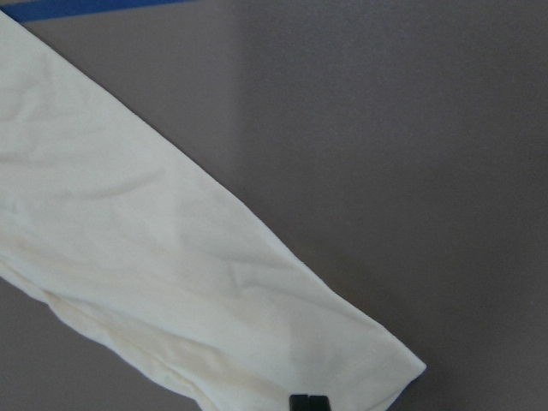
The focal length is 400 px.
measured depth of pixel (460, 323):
18.0cm
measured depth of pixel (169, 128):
19.7cm
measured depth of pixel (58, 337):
21.5cm
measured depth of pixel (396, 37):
17.5cm
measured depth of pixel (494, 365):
17.9cm
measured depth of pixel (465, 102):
17.2cm
